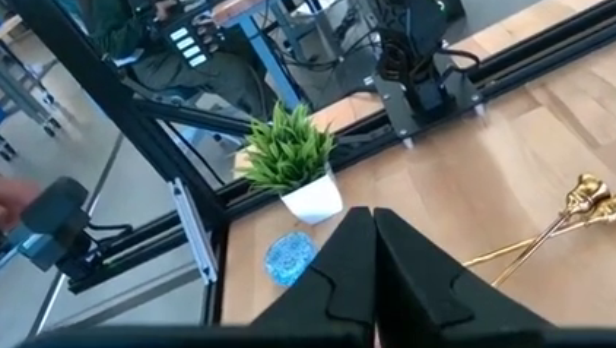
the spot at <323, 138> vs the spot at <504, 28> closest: spot at <323, 138>
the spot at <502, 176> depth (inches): 21.0
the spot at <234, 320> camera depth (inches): 23.1
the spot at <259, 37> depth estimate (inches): 73.4
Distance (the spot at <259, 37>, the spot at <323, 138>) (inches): 54.3
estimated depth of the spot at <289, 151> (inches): 22.0
